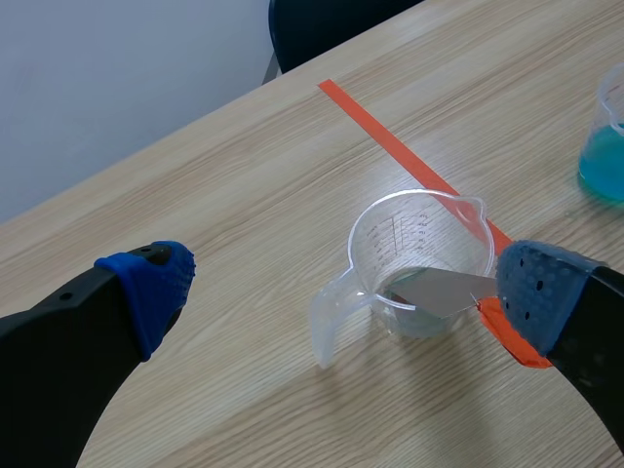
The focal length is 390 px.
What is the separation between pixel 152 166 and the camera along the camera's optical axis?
0.502 metres

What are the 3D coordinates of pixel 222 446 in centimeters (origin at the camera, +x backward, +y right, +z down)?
(-29.8, -7.2, 16.0)

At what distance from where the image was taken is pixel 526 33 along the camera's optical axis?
0.480 meters

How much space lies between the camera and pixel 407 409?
28.1cm

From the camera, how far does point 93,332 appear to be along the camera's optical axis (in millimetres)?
78

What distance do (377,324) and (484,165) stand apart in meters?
0.198

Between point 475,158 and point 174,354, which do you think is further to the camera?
point 475,158

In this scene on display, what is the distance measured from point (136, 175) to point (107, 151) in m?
0.390

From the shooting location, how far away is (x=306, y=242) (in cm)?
38.4

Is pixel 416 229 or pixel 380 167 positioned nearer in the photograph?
pixel 416 229

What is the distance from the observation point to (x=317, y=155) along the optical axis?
0.446 metres

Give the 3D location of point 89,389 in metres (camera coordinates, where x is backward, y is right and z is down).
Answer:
(-0.078, -0.046, 0.030)

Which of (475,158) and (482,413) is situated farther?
(475,158)

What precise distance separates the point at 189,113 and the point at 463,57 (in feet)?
2.490

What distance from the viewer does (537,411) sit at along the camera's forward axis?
0.261 m

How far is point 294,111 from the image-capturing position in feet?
1.640

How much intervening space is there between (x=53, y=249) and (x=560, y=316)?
52.8 centimetres
